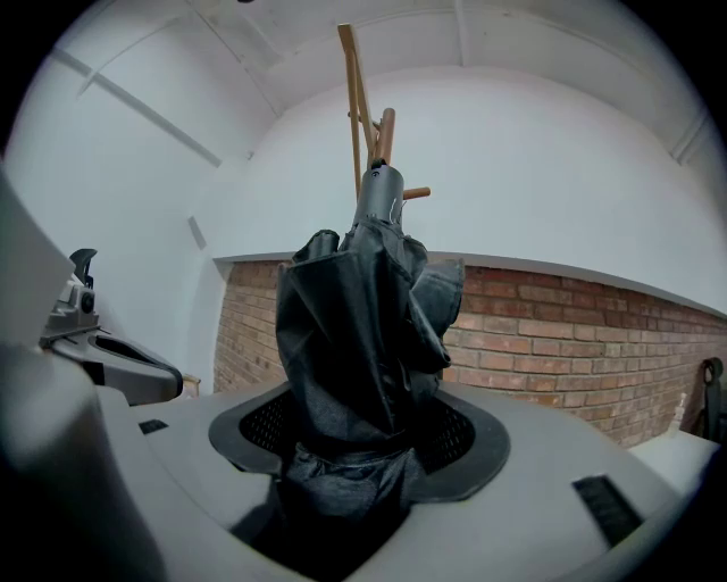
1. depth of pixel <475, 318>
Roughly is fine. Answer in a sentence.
The camera sees pixel <475, 318> at a depth of 19 in.
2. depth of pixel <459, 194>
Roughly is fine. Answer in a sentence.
The camera sees pixel <459, 194> at a depth of 18 in.
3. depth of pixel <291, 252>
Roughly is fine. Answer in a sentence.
The camera sees pixel <291, 252> at a depth of 25 in.
